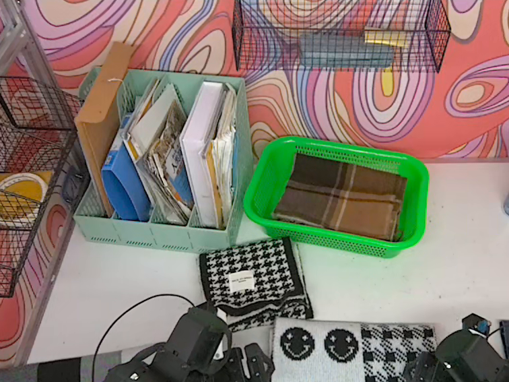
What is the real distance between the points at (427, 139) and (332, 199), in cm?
31.1
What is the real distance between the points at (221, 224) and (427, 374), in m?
0.52
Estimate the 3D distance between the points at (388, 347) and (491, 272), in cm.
31.1
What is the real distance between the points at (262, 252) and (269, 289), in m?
0.09
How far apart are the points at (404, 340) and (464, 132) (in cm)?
57.2
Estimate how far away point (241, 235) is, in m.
1.09
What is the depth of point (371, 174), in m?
1.12
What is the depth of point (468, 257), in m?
1.06
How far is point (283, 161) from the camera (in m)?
1.14
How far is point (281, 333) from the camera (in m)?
0.89
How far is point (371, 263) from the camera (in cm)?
103.4
